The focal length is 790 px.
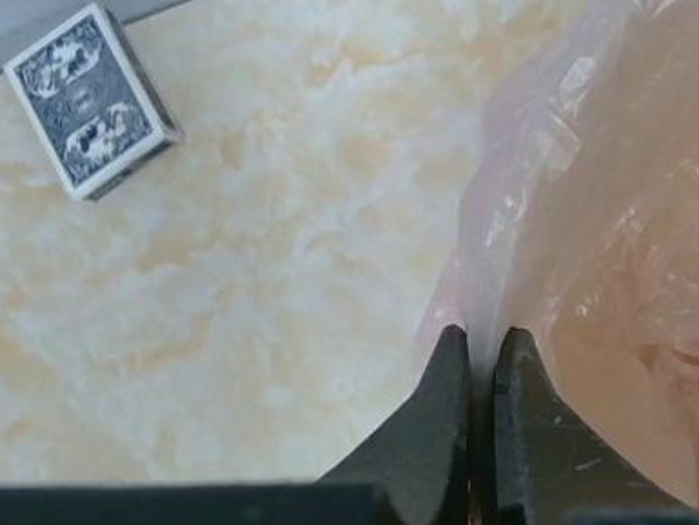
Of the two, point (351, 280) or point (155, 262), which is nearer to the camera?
point (351, 280)

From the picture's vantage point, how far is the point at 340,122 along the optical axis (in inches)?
16.56

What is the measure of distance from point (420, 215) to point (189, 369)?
15.0cm

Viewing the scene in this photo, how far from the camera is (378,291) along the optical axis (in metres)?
0.41

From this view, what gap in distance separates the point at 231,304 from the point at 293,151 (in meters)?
0.09

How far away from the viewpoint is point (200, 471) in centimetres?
43.6

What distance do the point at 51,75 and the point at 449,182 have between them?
230 mm

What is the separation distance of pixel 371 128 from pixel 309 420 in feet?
0.51

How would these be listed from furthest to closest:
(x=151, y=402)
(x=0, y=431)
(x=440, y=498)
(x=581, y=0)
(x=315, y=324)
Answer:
(x=0, y=431), (x=151, y=402), (x=315, y=324), (x=581, y=0), (x=440, y=498)

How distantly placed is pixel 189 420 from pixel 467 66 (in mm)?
237

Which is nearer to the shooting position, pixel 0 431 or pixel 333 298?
pixel 333 298

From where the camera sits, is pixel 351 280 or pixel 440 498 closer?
pixel 440 498

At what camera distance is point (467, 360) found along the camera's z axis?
123 millimetres

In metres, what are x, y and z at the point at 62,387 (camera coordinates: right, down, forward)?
(-0.154, 0.069, 0.467)

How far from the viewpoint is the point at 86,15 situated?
1.496 feet

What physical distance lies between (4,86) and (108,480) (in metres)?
0.23

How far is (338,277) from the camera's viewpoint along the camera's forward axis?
1.363 ft

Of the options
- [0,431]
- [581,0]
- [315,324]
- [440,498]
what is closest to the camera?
[440,498]

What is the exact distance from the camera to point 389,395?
0.40 metres

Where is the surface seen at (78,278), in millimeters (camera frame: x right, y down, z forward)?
(-147, 9, 468)

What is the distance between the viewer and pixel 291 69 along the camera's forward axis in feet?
1.42

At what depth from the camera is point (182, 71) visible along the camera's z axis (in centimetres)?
45.5

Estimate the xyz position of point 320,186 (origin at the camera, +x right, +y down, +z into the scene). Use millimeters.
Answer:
(-13, -40, 422)
